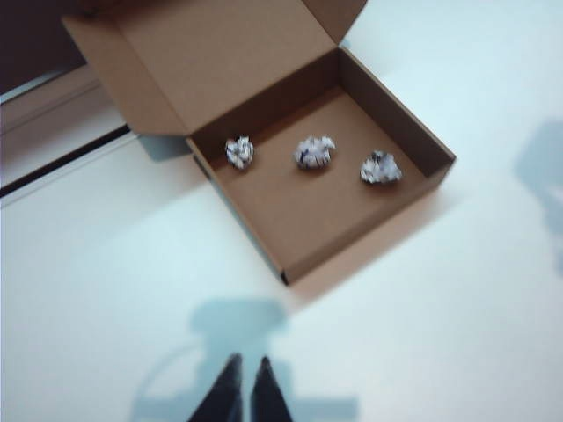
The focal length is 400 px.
How far does the paper box at column 316, row 207 sit from pixel column 305, row 23? -> 8.2 inches
How far does pixel column 97, row 311 sit from pixel column 405, row 219? -> 13.5 inches
How far does pixel column 206, row 101 sit from pixel column 441, row 257? -> 11.7 inches
How far does pixel column 86, row 150 sit from pixel column 91, row 299? -> 7.4 inches
